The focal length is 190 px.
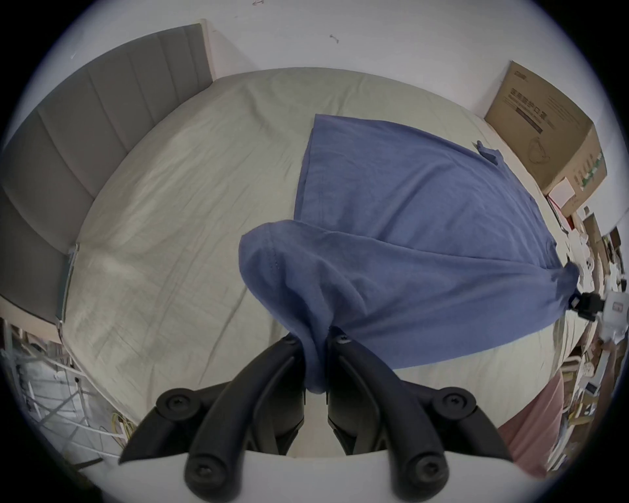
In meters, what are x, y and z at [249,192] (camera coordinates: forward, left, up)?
(0.208, 0.078, 0.072)

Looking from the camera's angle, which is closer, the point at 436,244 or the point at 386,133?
the point at 436,244

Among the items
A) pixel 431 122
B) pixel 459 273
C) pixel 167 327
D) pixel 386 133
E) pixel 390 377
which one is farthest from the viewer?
pixel 431 122

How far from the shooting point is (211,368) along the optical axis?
126mm

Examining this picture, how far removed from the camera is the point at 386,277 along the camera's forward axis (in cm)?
16.8

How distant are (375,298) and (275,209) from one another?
137 millimetres

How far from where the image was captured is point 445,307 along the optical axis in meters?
0.159

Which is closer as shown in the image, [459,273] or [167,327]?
[167,327]

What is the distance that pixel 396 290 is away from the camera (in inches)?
6.38

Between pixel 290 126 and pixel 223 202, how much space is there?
19.1 centimetres

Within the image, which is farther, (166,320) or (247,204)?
(247,204)

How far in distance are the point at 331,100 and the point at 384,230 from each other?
0.376 metres

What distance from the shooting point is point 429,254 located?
180 mm

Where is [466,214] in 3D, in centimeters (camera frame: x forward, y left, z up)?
(21.2, -22.2, 5.6)

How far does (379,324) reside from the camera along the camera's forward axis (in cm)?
15.4

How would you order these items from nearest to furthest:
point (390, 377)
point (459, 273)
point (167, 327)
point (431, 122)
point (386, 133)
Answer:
point (390, 377)
point (167, 327)
point (459, 273)
point (386, 133)
point (431, 122)

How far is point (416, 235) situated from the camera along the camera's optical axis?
0.190m

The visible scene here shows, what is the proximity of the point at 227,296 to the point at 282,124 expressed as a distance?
299mm

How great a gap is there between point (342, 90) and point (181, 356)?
0.649 meters

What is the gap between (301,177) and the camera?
0.219 meters

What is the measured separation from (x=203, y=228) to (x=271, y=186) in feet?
0.308

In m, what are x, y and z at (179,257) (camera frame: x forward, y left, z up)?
(0.169, 0.148, -0.006)

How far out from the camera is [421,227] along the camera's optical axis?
19.6 cm
